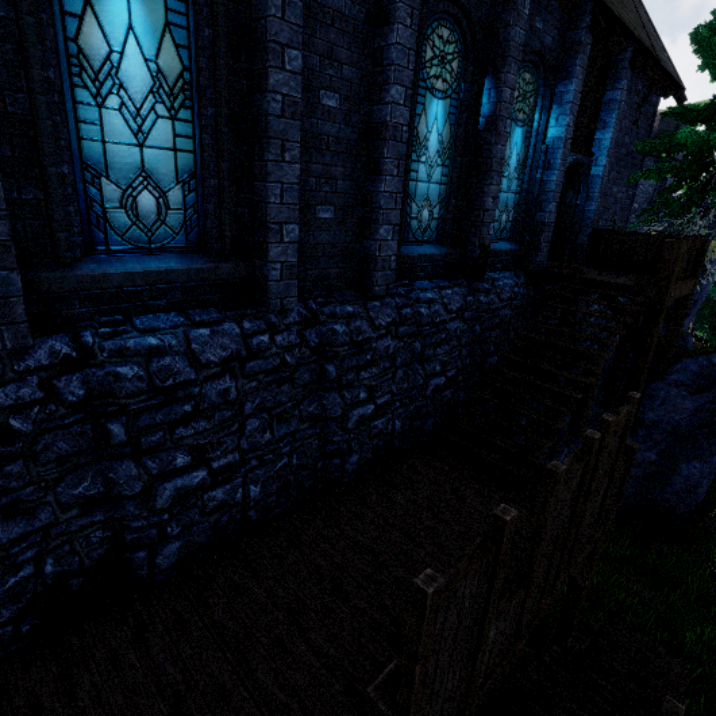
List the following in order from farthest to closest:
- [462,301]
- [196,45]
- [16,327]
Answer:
[462,301]
[196,45]
[16,327]

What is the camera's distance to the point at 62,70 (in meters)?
3.98

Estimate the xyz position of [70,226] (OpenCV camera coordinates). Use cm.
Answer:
(-286, -132, 433)

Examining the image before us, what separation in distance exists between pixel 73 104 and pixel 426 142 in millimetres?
5394

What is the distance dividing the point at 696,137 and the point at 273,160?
12755 millimetres

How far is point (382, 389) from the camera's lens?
7.50 metres

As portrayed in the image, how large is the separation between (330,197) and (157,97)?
2.54 metres

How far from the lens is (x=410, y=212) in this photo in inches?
306

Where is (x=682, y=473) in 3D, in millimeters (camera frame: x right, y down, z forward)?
(9816, 3476, 12976)

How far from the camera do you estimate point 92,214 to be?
14.7ft

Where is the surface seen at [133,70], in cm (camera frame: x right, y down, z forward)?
(-228, -291, 434)

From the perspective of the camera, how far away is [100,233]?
4592mm

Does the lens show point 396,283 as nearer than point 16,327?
No

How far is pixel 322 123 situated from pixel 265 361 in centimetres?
338

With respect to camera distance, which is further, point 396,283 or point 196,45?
point 396,283

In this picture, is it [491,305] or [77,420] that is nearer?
[77,420]

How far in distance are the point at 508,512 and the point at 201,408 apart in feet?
11.8

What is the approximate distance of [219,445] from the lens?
18.2ft

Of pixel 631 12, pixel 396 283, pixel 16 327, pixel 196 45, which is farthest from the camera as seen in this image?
pixel 631 12

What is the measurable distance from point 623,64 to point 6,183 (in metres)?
14.1

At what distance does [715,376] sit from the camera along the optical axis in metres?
11.8

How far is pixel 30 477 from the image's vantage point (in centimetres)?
425

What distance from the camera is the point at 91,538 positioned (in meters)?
4.78
